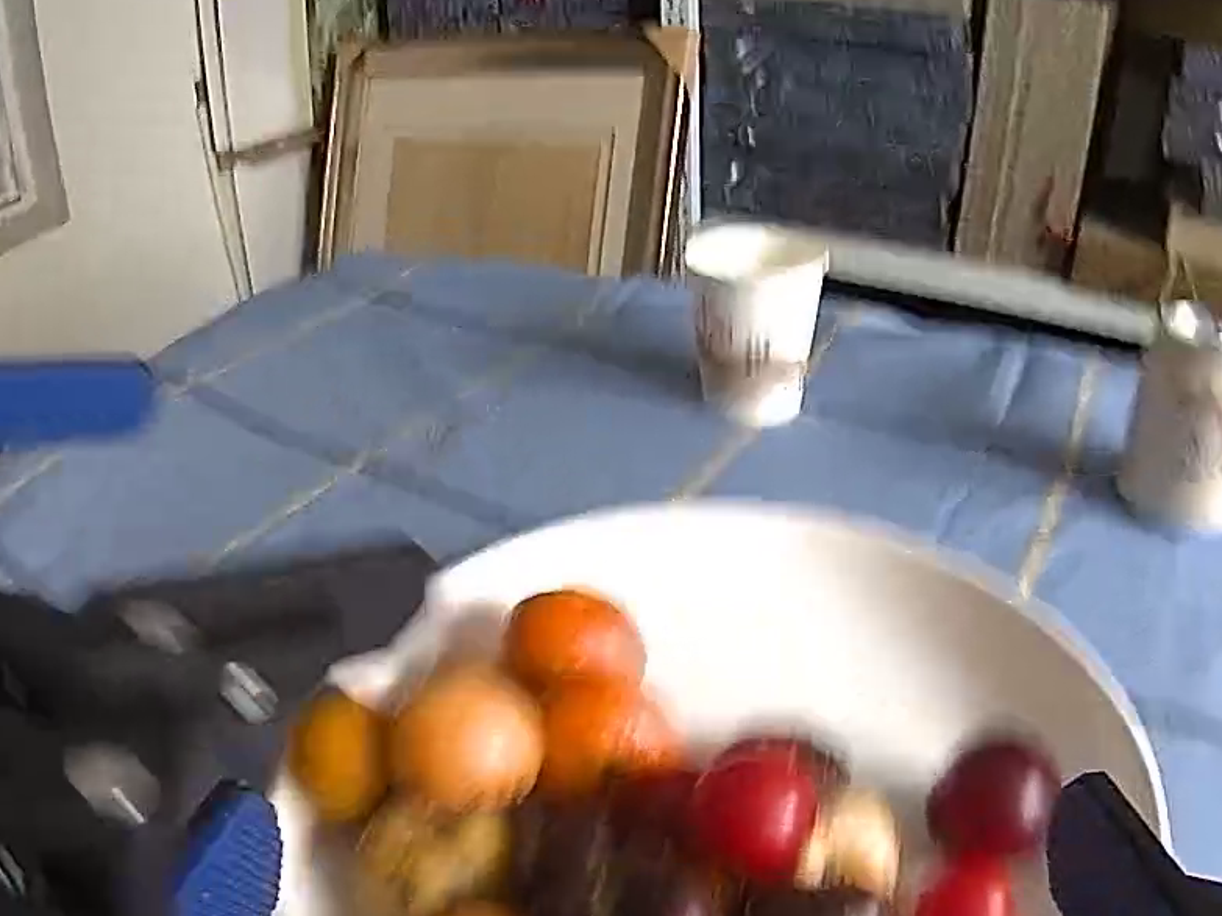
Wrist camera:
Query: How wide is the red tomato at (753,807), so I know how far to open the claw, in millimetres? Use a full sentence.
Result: The red tomato at (753,807) is approximately 29 millimetres in width.
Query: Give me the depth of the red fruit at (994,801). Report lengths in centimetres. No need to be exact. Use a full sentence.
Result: In this image, the depth of the red fruit at (994,801) is roughly 24 centimetres.
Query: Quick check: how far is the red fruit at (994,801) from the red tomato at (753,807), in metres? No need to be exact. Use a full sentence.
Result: The vector from the red fruit at (994,801) to the red tomato at (753,807) has a length of 0.07 metres.
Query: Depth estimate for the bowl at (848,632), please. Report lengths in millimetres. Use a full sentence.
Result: The bowl at (848,632) lies at roughly 337 millimetres from the camera.
